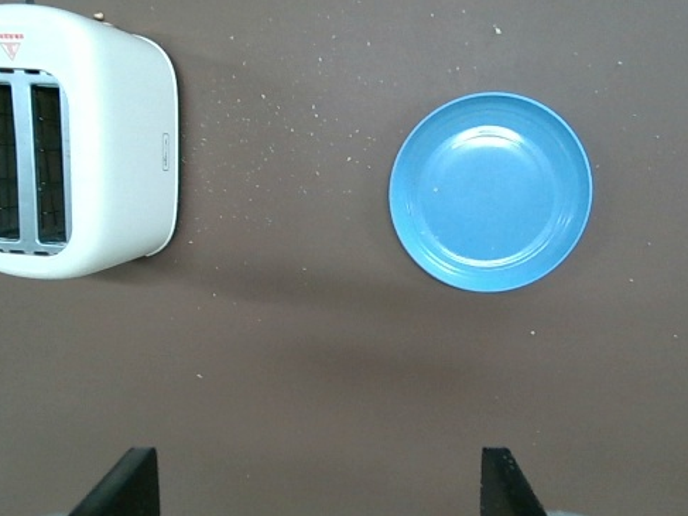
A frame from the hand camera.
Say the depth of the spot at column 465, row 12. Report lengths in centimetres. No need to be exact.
About 53 centimetres from the camera.
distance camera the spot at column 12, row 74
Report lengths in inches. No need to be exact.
17 inches.
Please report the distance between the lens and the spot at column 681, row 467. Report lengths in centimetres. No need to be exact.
Looks like 59 centimetres.
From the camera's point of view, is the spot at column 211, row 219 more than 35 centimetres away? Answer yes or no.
yes
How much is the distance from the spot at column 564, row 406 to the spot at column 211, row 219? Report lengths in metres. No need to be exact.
Roughly 0.44 metres.
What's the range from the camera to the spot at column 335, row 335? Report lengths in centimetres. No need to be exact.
It's about 61 centimetres away.
